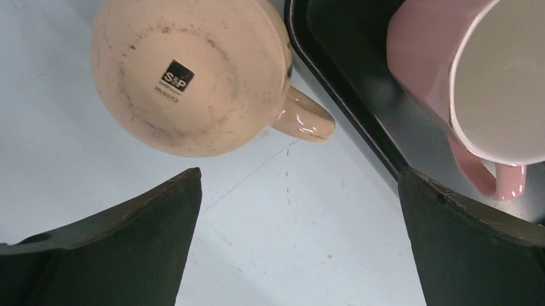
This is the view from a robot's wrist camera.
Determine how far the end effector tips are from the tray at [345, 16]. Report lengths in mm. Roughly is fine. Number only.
127
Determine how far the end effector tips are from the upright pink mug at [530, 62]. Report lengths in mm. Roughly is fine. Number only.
133
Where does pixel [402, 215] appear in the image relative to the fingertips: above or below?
below
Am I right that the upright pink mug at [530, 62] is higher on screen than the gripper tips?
yes
